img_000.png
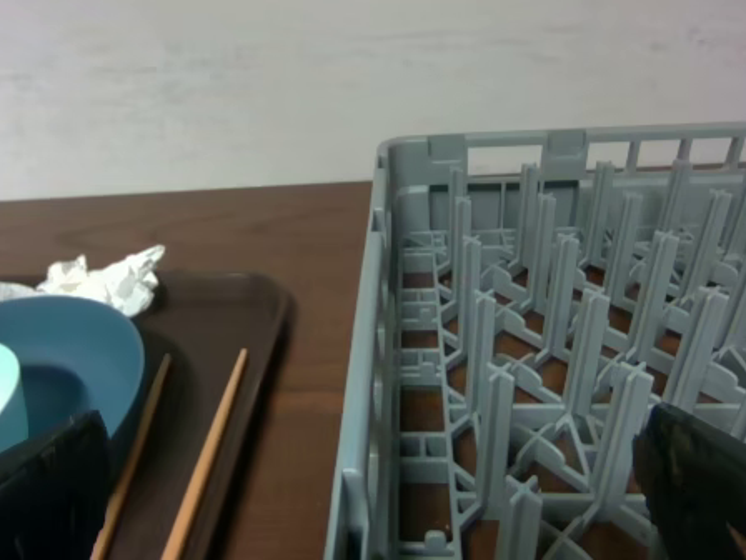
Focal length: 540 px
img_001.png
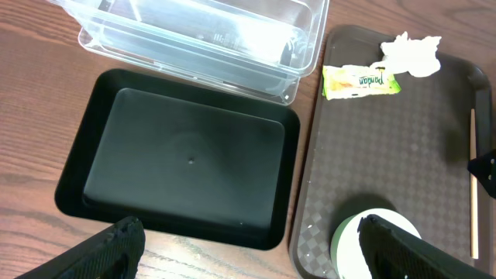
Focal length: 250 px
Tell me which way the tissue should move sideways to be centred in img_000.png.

Right.

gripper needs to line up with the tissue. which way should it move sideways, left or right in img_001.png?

Right.

